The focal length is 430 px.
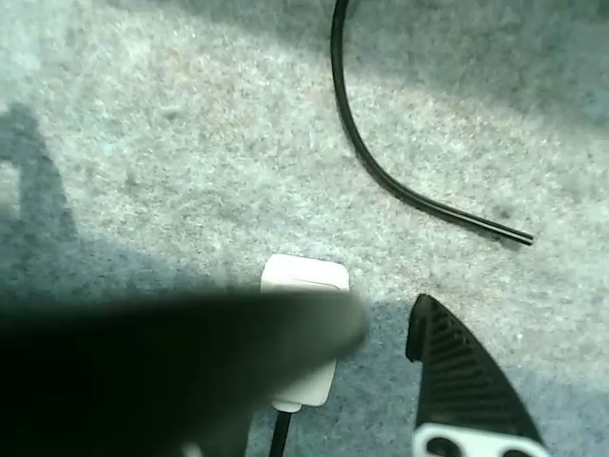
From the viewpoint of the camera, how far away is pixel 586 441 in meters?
0.175

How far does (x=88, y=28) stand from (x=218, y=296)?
99mm

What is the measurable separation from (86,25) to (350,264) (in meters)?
0.117

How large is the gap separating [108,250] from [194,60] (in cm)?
7.4

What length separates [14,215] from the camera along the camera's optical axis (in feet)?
0.498

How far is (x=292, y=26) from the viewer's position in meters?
0.137

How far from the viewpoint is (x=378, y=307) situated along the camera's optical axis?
160 mm

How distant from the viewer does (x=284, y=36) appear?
0.451 feet

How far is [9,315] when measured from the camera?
0.161 metres

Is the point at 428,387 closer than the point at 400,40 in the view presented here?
Yes

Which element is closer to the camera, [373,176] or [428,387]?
[428,387]

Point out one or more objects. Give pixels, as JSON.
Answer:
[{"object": "white plug block", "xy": [304, 278]}, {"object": "loose black cable", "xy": [381, 175]}]

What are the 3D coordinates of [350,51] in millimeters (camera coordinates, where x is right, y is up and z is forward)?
(11, 57, 139)

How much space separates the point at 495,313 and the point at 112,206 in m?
0.144

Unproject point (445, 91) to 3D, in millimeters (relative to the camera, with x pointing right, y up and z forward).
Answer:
(42, 45, 141)

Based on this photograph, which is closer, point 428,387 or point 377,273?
point 428,387

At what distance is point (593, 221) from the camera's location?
15.2cm

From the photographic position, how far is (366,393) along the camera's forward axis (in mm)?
170
